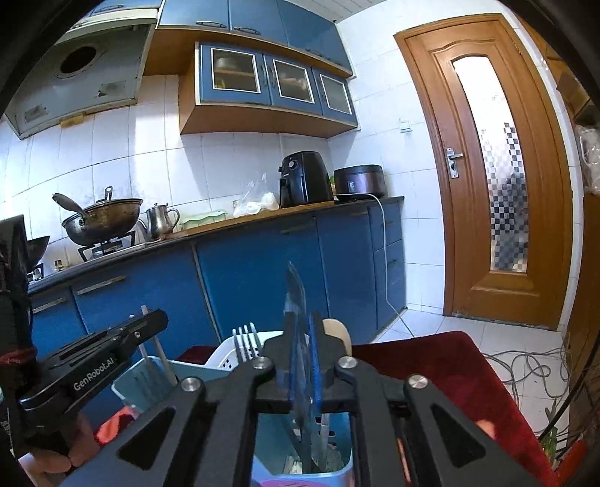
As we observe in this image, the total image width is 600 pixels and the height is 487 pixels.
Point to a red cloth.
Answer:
[450,367]

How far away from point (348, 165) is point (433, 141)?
0.66 metres

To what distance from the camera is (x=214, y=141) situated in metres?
1.06

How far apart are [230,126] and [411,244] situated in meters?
1.30

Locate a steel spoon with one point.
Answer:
(294, 295)

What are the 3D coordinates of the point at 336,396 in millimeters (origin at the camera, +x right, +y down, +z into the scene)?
(12, 45, 66)

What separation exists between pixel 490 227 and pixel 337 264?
0.92 meters

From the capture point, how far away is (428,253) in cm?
129.5

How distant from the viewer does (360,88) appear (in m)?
1.25

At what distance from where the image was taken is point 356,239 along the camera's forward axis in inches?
41.28

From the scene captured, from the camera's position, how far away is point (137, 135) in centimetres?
78.2

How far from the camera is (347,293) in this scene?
3.387ft

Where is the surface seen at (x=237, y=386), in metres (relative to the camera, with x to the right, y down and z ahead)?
(-0.020, 0.041, 0.065)

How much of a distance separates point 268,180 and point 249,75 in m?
0.56

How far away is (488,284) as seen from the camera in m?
1.02

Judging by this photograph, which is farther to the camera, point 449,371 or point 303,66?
point 303,66

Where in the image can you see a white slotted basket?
[228,355]

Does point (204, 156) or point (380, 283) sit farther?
point (380, 283)

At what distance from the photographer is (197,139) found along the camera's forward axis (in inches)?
39.27

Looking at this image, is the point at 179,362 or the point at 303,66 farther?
the point at 303,66
